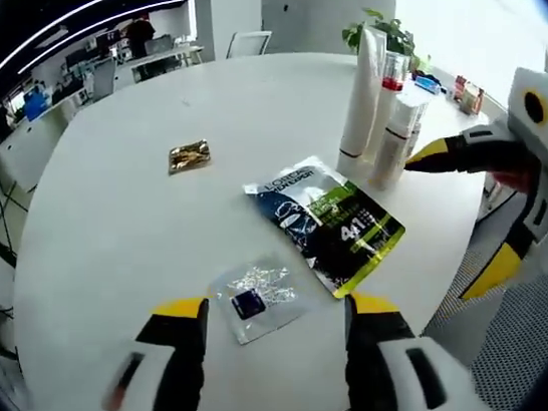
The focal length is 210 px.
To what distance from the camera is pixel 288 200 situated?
0.233m

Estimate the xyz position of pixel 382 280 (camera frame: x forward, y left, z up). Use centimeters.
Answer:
(17.4, -10.4, -7.1)

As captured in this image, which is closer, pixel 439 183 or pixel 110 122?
pixel 439 183

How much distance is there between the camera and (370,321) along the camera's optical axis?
0.264 ft

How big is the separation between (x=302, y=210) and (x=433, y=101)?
914 mm

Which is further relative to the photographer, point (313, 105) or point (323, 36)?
point (323, 36)

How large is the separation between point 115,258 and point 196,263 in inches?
3.91

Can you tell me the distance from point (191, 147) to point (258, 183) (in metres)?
0.141

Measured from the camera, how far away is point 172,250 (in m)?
0.192

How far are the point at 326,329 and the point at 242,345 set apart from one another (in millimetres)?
69

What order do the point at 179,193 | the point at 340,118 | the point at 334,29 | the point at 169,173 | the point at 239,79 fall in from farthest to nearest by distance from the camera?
the point at 334,29 > the point at 239,79 > the point at 340,118 > the point at 169,173 > the point at 179,193

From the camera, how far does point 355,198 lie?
0.236 m

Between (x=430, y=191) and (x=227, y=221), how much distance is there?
0.952ft

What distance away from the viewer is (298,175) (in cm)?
26.2

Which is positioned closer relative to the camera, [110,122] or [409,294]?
[409,294]

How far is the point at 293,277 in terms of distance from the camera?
179 mm

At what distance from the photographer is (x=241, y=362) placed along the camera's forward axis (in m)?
0.129

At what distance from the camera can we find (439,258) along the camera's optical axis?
0.185 m

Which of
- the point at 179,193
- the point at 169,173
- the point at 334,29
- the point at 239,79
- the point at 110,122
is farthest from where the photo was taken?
the point at 334,29

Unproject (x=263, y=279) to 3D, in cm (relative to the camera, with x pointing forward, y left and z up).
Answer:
(17.8, 0.9, -6.5)

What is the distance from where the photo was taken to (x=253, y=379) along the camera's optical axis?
0.119 meters

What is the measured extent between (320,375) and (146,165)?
0.345 metres

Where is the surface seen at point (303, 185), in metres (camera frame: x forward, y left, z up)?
(0.250, -0.035, 0.023)
